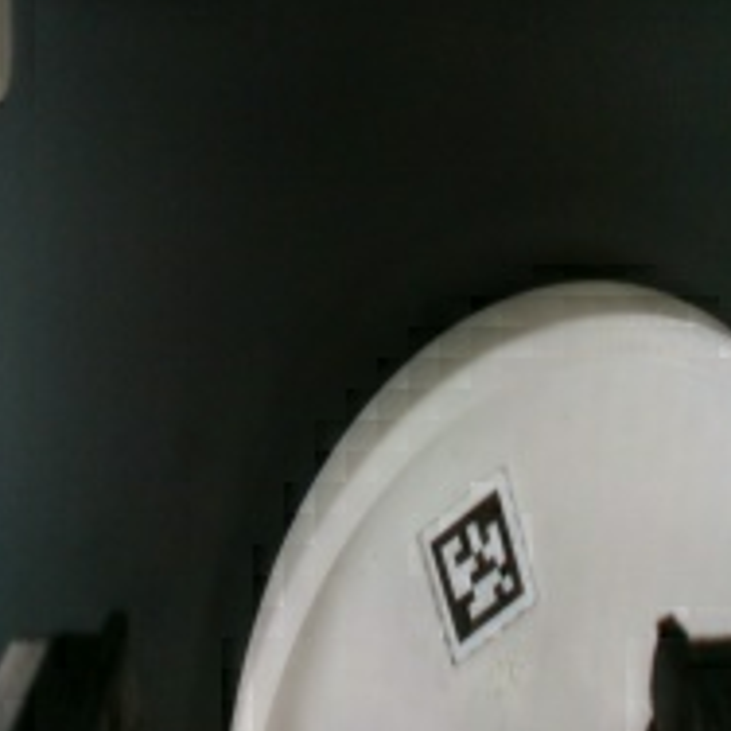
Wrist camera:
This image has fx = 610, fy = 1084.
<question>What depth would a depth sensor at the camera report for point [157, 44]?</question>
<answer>15 centimetres.</answer>
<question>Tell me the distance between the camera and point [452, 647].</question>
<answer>17 centimetres.</answer>
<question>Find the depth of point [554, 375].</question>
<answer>16 centimetres.</answer>
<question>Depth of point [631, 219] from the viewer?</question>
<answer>16 centimetres.</answer>
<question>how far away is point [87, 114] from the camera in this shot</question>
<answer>15 centimetres.</answer>
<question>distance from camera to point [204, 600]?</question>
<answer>17 centimetres.</answer>
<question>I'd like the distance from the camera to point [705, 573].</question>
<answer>18 centimetres.</answer>
